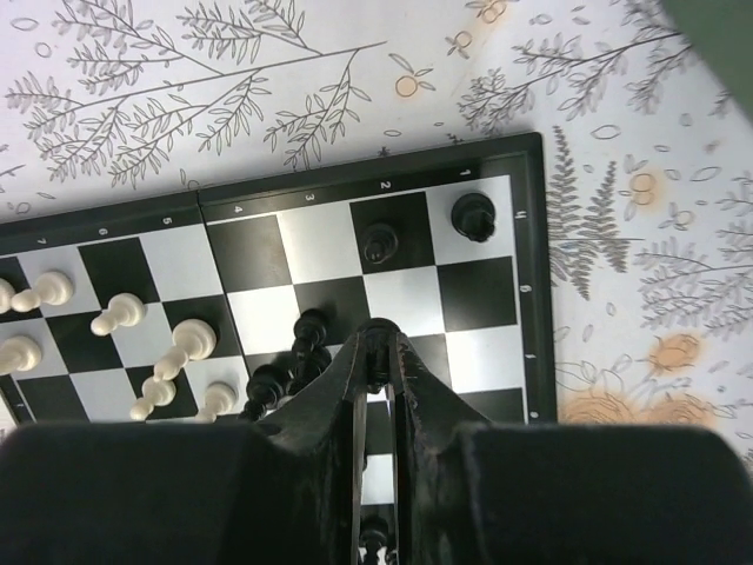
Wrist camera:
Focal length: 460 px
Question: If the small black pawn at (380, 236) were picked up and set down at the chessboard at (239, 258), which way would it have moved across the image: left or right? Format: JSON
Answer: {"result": "left"}

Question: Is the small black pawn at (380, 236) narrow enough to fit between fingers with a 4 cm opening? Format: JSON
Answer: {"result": true}

